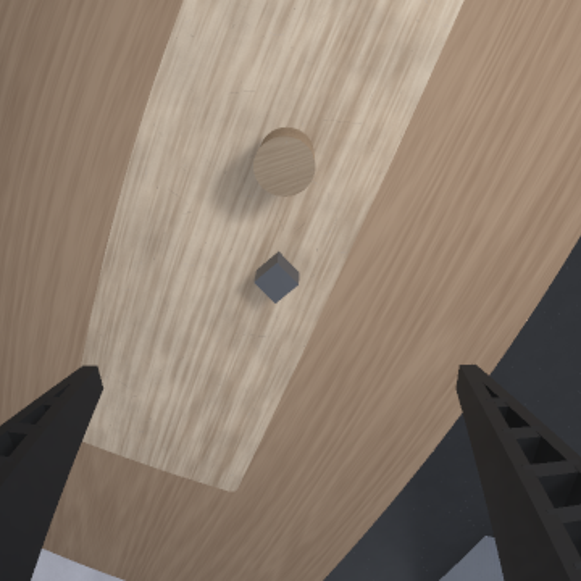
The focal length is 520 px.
Counting only the direction the gripper points, the cylinder located at (284, 162) is ahead of the jaw tips by 28.5 centimeters.
To line up with the surface at (265, 16), the gripper must shift left.
The scene depth at the block located at (276, 278) is 44.4 centimeters.
Measured along the approach axis, the fingertips are short of the surface at (265, 16) by 34.1 centimeters.
Measured sideways from the fingers, the position of the surface at (522, 294) is 21.3 centimeters to the right.
The forward distance from the fingertips along the gripper's axis to the surface at (284, 121) is 34.0 centimeters.
